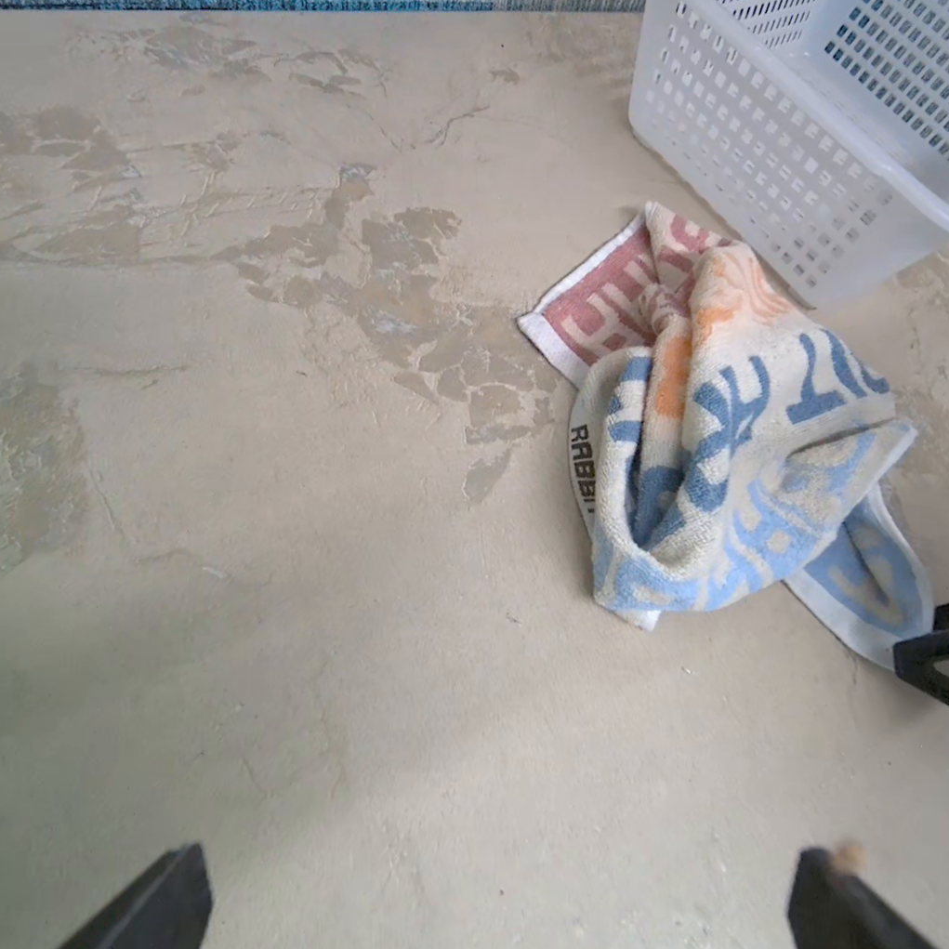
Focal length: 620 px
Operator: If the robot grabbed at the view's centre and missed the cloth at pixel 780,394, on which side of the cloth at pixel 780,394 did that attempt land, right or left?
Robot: left
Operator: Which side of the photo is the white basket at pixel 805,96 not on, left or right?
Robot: left
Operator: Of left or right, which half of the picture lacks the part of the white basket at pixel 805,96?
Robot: left
